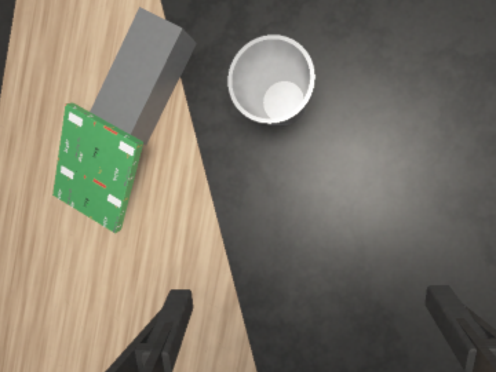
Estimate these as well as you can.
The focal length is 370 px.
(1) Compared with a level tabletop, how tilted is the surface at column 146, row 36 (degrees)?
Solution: 0 deg
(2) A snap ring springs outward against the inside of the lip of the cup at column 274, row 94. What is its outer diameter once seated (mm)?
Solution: 55 millimetres
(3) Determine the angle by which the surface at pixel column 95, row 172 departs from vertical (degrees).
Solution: 69 deg
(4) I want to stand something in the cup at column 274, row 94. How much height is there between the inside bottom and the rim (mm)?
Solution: 67 millimetres
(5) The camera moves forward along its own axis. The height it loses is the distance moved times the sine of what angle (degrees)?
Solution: 77 deg
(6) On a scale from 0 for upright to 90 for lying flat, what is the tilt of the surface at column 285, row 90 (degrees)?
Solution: 89 deg
